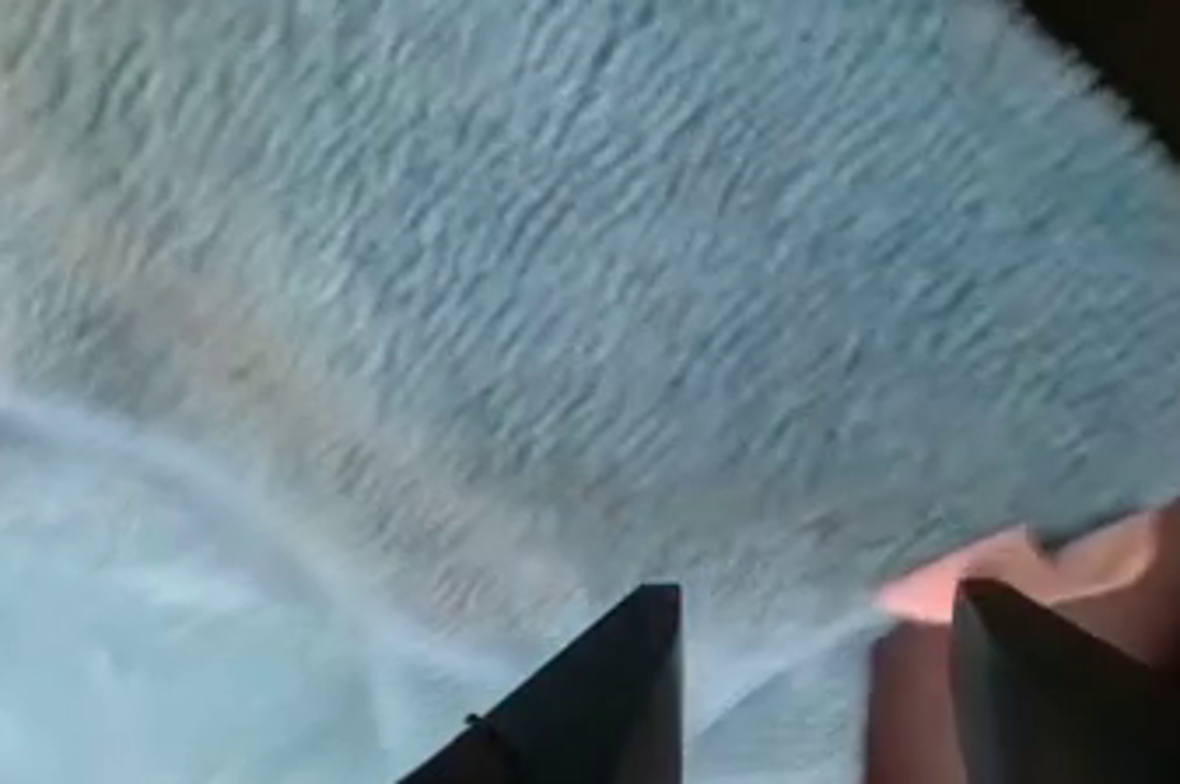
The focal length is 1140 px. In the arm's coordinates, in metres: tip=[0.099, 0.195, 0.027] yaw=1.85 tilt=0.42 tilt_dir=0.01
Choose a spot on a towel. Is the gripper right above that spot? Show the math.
Towel: at (344, 222)
Spot straight below the gripper: (820, 500)
Offset right in the image ≈ -0.049 m
Offset up in the image ≈ 0.025 m
Image right, in the arm's axes = (cos(yaw), sin(yaw)) = (cos(1.85), sin(1.85)) = (-0.276, 0.961)
Image up, in the arm's axes = (-sin(yaw), cos(yaw)) = (-0.961, -0.276)
Move = offset right · image right + offset up · image up = -0.049 · (-0.276, 0.961) + 0.025 · (-0.961, -0.276) = (-0.011, -0.054) m
Goal = tip + move = (0.099, 0.195) + (-0.011, -0.054) = (0.088, 0.141) m
Length of the move = √((-0.011)² + (-0.054)²) = 0.055 m
Lined up (within 0.02 m)? 0.055 ≥ 0.02, so no
